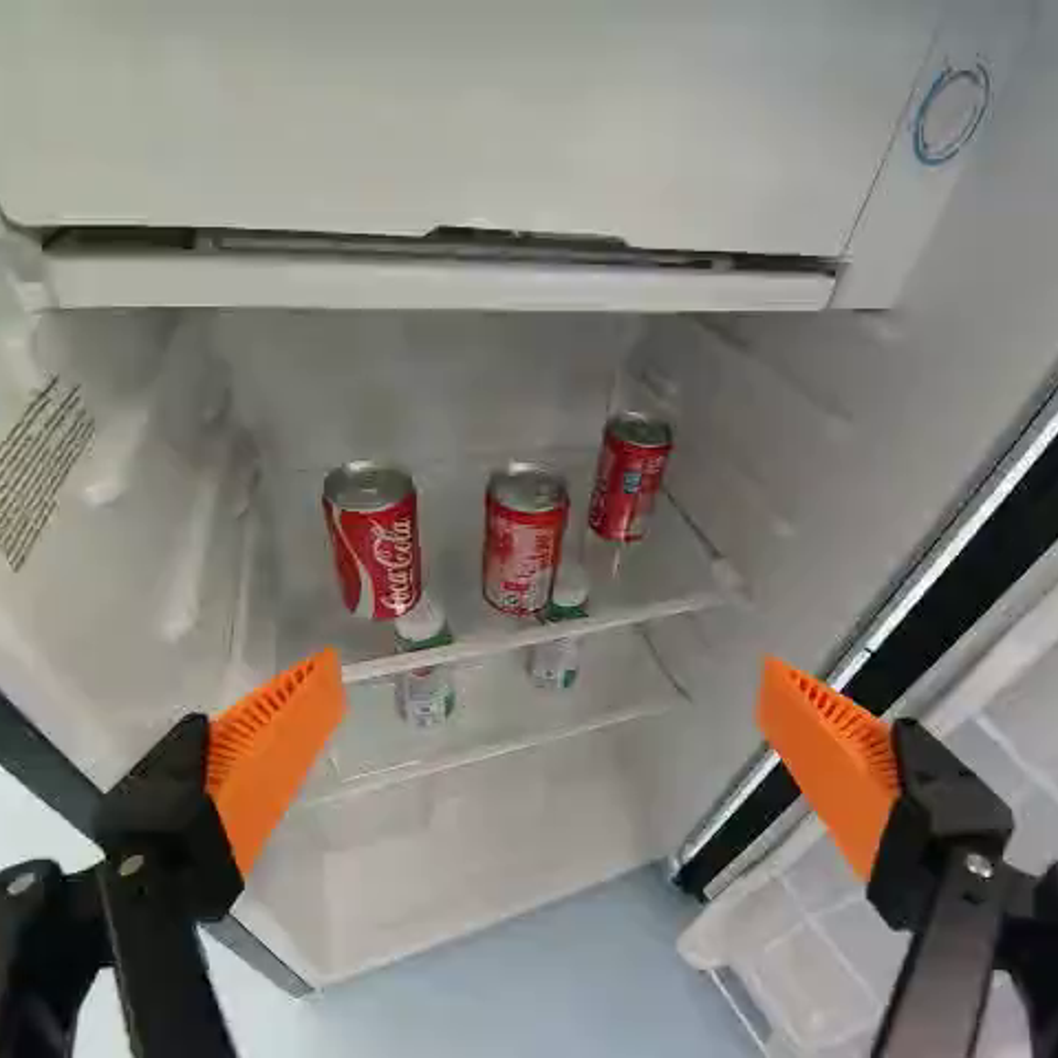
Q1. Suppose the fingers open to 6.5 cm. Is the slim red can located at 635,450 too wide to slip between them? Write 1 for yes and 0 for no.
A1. 0

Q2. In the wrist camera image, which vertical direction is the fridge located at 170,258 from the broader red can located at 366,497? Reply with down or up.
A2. up

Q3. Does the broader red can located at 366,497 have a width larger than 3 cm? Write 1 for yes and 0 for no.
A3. 1

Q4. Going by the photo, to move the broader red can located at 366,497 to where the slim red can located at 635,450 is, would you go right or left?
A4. right

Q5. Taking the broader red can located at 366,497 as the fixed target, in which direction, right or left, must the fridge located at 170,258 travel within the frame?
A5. right

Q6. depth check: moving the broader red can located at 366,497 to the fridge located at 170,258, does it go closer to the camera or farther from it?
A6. closer

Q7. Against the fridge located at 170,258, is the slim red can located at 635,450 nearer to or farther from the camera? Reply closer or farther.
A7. farther

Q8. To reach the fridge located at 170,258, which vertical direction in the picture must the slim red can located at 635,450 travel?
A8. up

